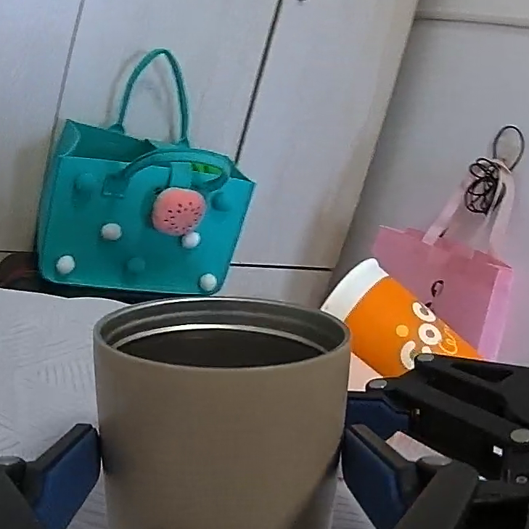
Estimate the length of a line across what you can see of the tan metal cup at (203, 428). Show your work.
Actual size ≈ 6.1 cm
Opposite edges: (98, 422), (341, 436)
Apparent size = √((341 - 98)² + (436 - 422)²) = 243 px
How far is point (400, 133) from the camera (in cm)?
110.5
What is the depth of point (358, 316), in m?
0.347
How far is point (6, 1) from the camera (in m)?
0.670
